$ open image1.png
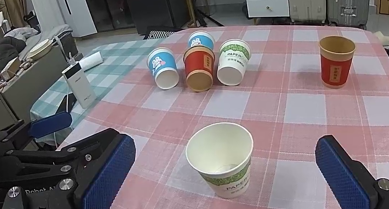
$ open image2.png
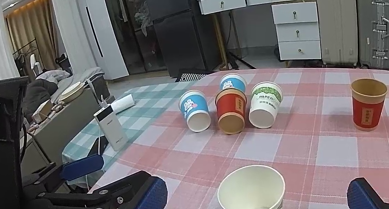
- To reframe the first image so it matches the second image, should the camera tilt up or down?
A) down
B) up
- B
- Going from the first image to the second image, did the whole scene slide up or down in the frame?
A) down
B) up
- A
